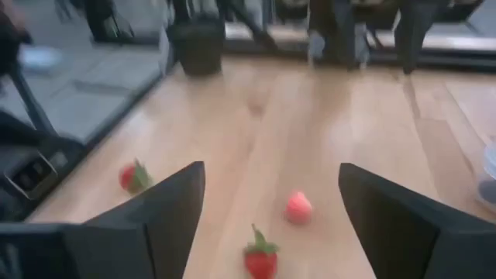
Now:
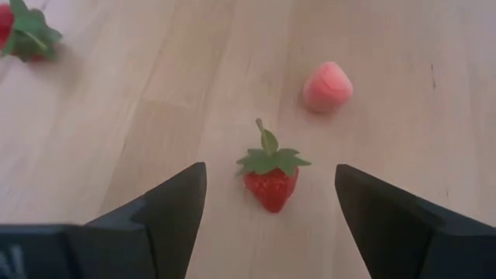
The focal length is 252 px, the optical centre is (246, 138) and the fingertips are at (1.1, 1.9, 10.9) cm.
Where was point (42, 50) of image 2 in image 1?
[141, 187]
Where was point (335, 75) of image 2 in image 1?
[300, 198]
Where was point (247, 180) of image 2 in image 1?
[245, 261]
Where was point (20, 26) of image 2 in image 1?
[136, 175]
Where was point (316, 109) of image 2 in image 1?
[292, 221]
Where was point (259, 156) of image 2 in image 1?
[252, 245]
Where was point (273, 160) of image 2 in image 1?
[259, 246]
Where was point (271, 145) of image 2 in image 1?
[259, 238]
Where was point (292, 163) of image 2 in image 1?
[272, 249]
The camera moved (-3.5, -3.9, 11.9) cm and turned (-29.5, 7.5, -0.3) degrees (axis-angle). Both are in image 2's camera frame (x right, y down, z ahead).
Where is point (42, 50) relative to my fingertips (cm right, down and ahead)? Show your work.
In image 1: (141, 187)
Lens distortion: small
Without the rotation = (141, 187) rotated by (29.5, -7.5, 0.3) degrees = (95, 52)
Parallax in x = 95 - 42 = 53 px
Pixels from centre = 95 - 246 = -151 px
Depth = (focal length × move right - pixels from centre × move ahead) / parallax = (252 × (-3.5) - (-151) × 11.9) / 53 = (-882 - (-1796.9)) / 53 = 914.9 / 53 = 17.3 cm
Right of the camera ≈ -14.3 cm
Down from the camera ≈ -6.1 cm
Offset = (right, down, depth) - fingertips = (-14.3, -6.1, 17.3) - (1.1, 1.9, 10.9) = (-15.4, -8.0, 6.4) cm
Between the fingers? no
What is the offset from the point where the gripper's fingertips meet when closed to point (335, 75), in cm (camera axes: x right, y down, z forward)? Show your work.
In image 1: (300, 198)
Lens distortion: small
Without the rotation = (300, 198) rotated by (29.5, -7.5, 0.3) degrees = (266, 65)
Parallax in x = 266 - 335 = -69 px
Pixels from centre = 266 - 246 = 20 px
Depth = (focal length × move right - pixels from centre × move ahead) / parallax = (252 × (-3.5) - 20 × 11.9) / (-69) = (-882 - 238) / (-69) = -1120 / (-69) = 16.2 cm
Right of the camera = (x - centre x) × depth / focal length = (335 - 246) × 16.2 / 252 = 5.7 cm
Down from the camera = (y - centre y) × depth / focal length = (75 - 138) × 16.2 / 252 = -4.0 cm
Offset = (right, down, depth) - fingertips = (5.7, -4.0, 16.2) - (1.1, 1.9, 10.9) = (4.6, -5.9, 5.3) cm
Between the fingers? no
